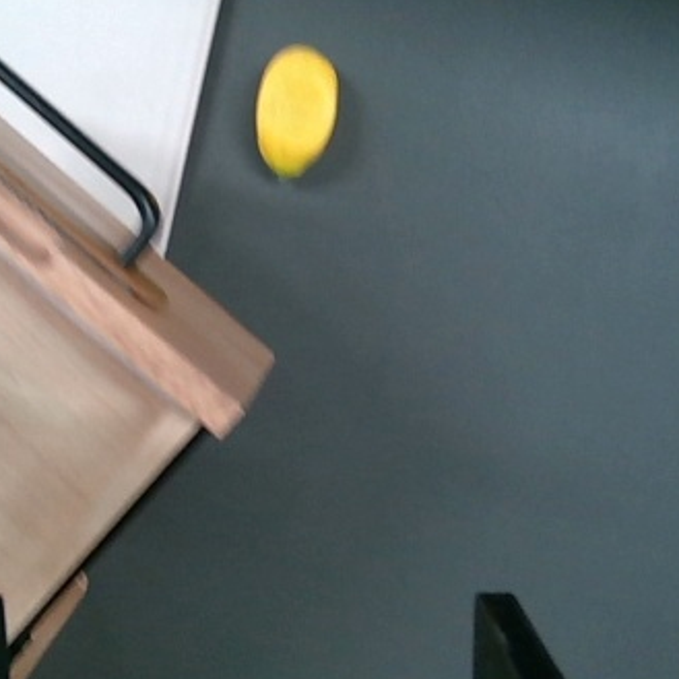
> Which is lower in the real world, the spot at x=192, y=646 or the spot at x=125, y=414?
spot at x=192, y=646
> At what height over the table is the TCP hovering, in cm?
44.0
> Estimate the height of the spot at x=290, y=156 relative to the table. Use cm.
4.1
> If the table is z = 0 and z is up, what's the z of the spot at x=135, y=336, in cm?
30.9
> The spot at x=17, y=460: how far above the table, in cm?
22.0
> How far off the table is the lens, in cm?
58.3
